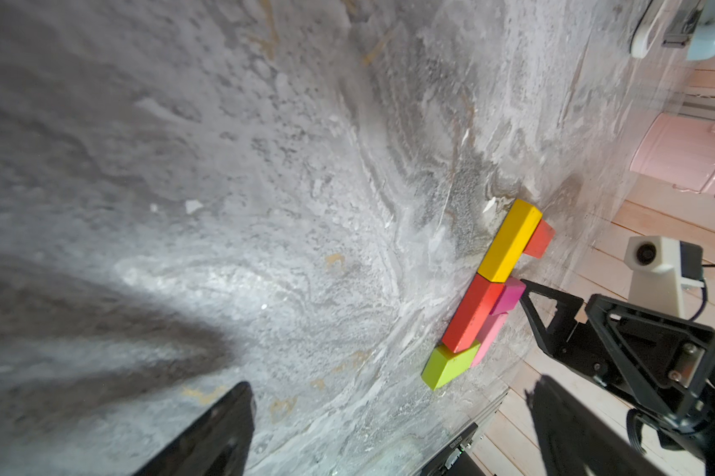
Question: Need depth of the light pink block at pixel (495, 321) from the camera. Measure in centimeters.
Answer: 26

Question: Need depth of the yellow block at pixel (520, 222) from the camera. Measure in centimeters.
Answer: 20

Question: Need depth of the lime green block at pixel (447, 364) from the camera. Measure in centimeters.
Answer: 22

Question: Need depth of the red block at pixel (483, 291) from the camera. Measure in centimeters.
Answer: 21

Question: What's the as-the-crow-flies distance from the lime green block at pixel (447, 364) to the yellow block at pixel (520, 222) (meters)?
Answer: 0.12

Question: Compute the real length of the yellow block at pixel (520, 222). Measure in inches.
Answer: 2

